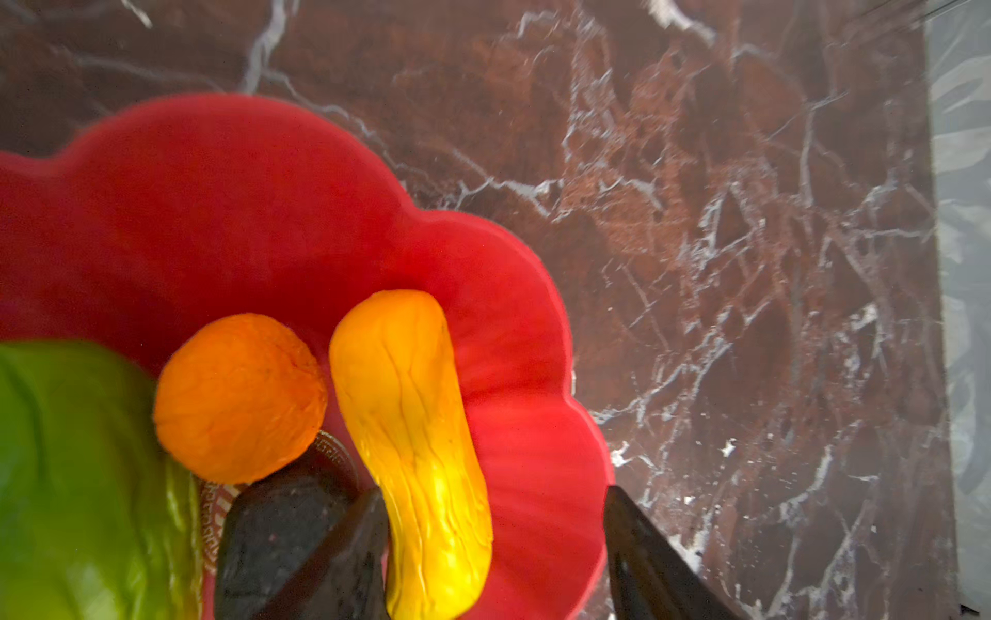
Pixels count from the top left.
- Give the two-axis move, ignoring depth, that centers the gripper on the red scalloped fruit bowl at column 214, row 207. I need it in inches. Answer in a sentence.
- You'd go 3.3 inches left and 2.6 inches up.
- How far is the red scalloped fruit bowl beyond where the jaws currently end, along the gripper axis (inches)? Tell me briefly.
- About 1.9 inches along the axis.
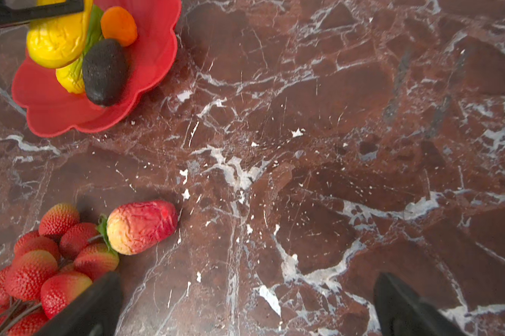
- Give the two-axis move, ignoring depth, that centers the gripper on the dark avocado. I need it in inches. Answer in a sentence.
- You'd go 7.1 inches left and 0.8 inches up.
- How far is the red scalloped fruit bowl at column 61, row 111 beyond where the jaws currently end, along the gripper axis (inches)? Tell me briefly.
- About 10.7 inches along the axis.
